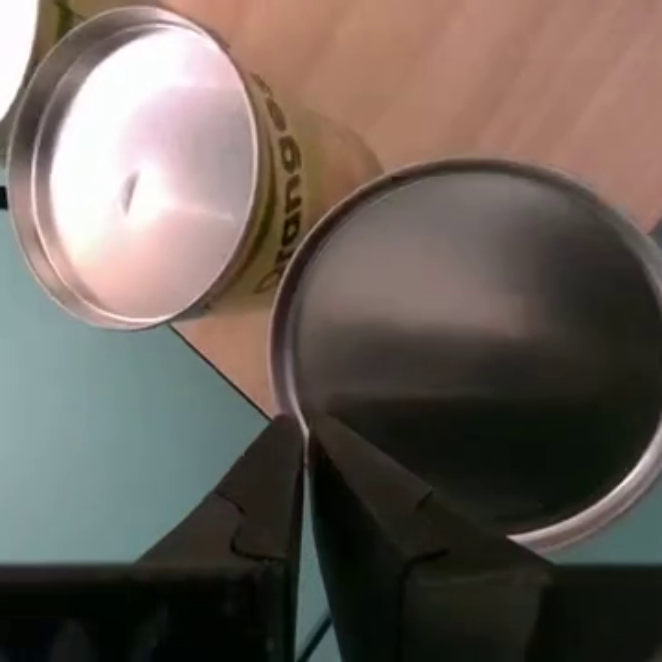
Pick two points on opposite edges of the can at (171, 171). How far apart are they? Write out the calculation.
Real size ≈ 6.4 cm
Edges: (71, 313), (244, 70)
Size in the image = √((244 - 71)² + (313 - 70)²) = 298 px
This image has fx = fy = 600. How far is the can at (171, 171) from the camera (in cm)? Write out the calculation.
Depth = focal length × real size / size in the image = 600 × 6.4 / 298 = 12.9 cm
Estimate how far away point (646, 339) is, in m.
0.09
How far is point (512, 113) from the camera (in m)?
0.18
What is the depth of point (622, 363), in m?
0.10
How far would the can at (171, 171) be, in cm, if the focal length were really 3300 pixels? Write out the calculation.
Depth = focal length × real size / size in the image = 3300 × 6.4 / 298 = 70.9 cm
